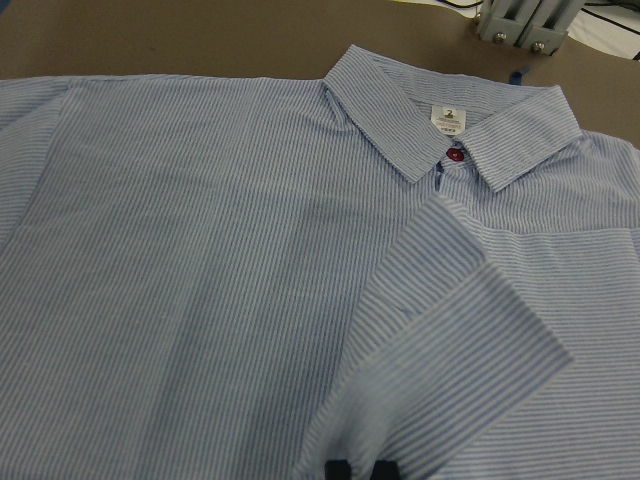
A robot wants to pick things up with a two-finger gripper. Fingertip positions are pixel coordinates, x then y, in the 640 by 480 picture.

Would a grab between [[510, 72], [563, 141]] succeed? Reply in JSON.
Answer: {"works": false, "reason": "finger_hits_object"}

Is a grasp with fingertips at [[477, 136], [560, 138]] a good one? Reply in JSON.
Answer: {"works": false, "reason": "too_narrow"}

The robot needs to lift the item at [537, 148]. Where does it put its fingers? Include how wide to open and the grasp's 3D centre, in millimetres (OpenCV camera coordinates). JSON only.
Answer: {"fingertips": [[489, 107], [552, 169]], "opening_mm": 65, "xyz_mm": [146, -74, 338]}

